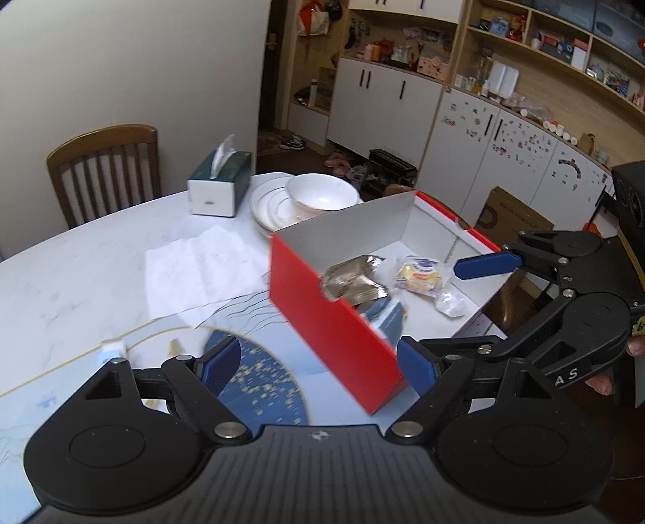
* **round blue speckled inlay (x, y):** <258, 383>
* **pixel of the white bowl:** <319, 194>
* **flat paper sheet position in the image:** <194, 274>
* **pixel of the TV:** can't see any TV
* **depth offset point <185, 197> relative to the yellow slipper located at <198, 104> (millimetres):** not in frame
